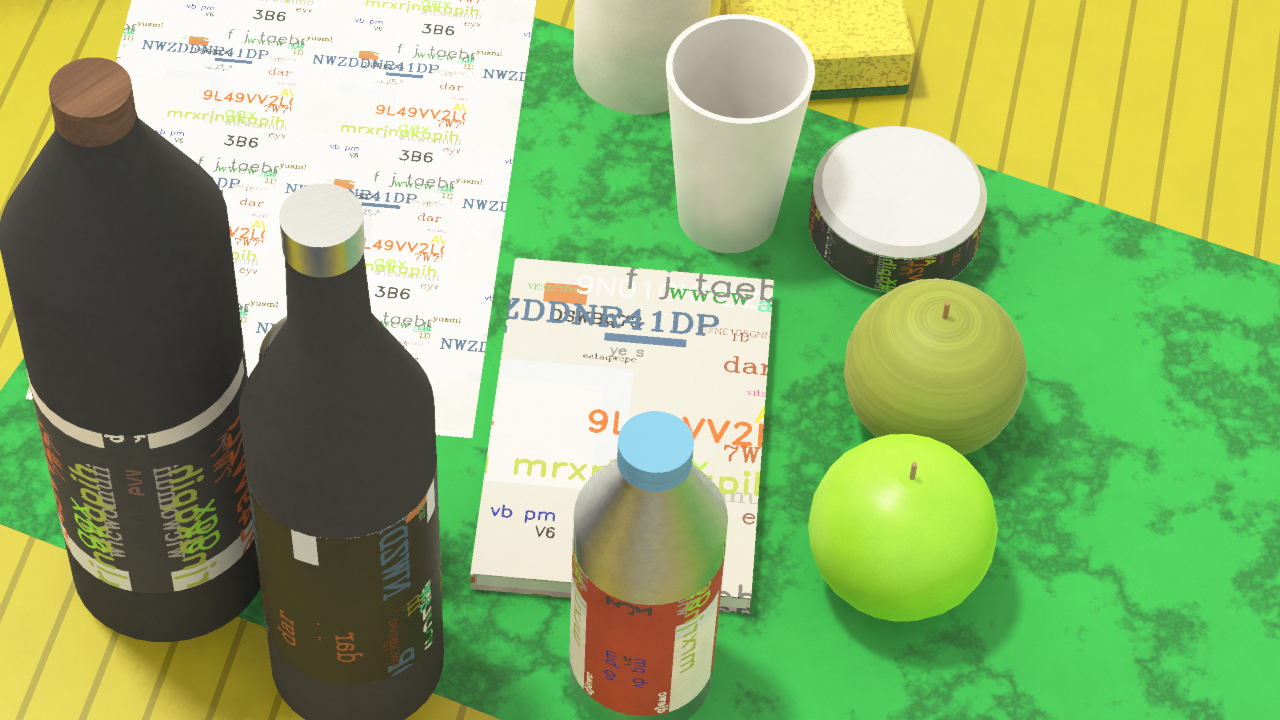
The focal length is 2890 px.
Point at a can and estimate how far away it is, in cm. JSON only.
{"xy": [896, 207], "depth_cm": 139.8}
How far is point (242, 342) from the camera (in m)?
1.179
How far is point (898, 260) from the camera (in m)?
1.386
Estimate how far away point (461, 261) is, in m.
1.413
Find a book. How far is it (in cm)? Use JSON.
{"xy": [598, 379], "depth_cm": 135.6}
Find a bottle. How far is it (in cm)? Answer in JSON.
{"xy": [646, 577], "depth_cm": 116.0}
